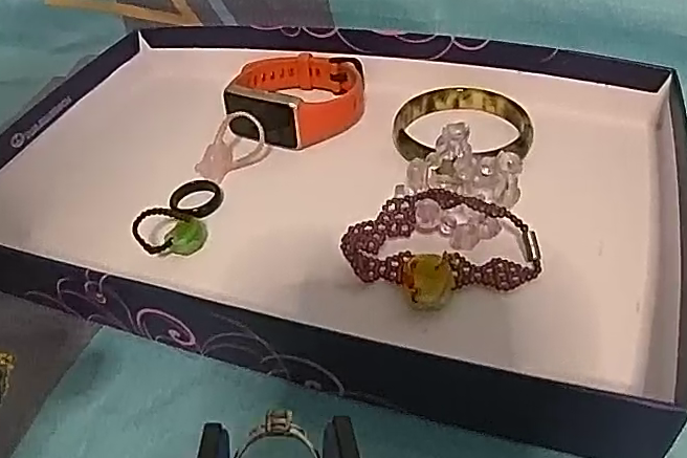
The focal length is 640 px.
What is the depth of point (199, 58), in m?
0.35
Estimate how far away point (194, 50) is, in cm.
35.2
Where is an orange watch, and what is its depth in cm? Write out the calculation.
Position in the image: (293, 120)
Opposite edges: (224, 101), (363, 101)
Apparent span = 363 - 224 = 139 px
Physical span ≈ 6.3 cm
Distance = focal length · physical span / apparent span = 640 · 6.3 / 139 = 29.0 cm
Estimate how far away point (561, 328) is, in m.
0.19
